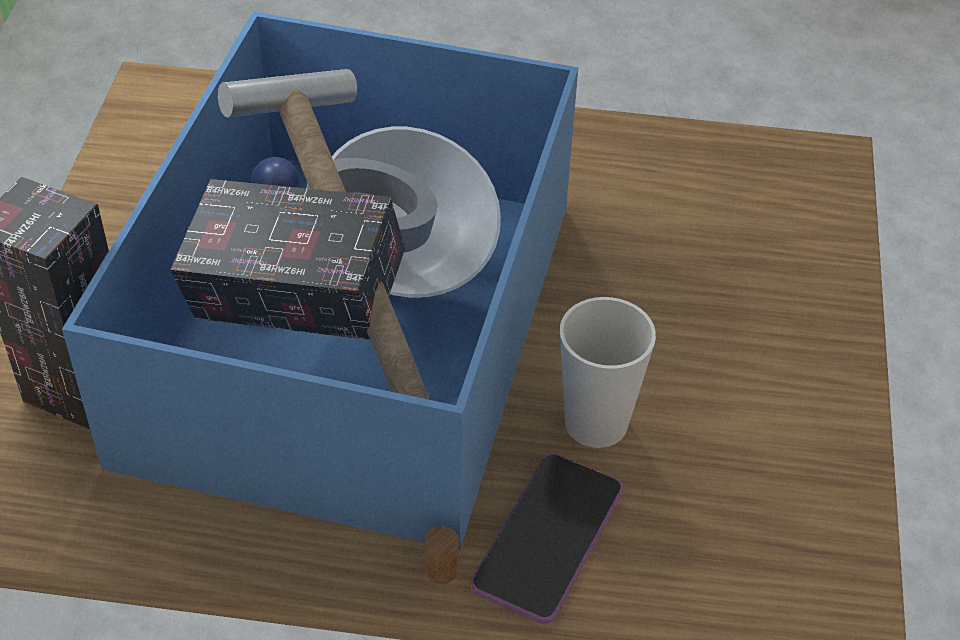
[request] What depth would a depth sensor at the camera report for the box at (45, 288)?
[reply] 110.1 cm
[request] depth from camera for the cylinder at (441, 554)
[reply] 110.2 cm
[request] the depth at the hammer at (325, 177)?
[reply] 113.8 cm
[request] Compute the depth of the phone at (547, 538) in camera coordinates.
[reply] 115.1 cm
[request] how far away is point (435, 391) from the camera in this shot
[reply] 125.6 cm
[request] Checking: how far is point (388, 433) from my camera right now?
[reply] 106.5 cm
